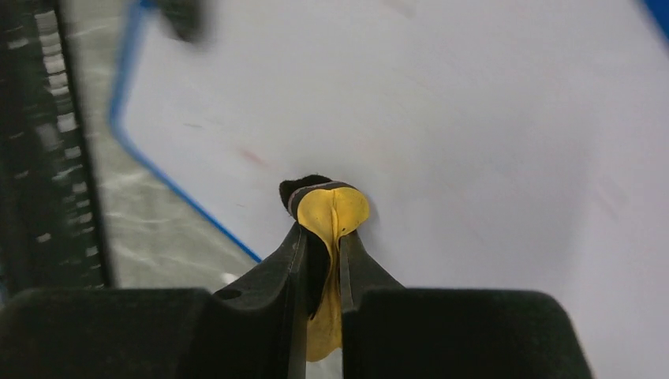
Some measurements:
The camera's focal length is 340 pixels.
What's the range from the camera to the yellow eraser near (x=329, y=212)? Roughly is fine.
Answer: 126 millimeters.
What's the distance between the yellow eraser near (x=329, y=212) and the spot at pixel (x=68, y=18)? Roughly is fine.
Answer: 207 millimeters.
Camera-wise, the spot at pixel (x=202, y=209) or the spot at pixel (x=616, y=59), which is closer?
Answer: The spot at pixel (x=616, y=59).
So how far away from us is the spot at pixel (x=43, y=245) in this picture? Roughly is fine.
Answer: 218 millimeters.
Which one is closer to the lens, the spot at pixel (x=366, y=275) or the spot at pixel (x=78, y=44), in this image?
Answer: The spot at pixel (x=366, y=275).
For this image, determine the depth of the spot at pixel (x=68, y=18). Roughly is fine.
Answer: 202 millimeters.
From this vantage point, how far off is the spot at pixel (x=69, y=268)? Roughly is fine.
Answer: 221 millimeters.
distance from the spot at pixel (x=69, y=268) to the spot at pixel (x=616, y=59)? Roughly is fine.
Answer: 331 millimeters.
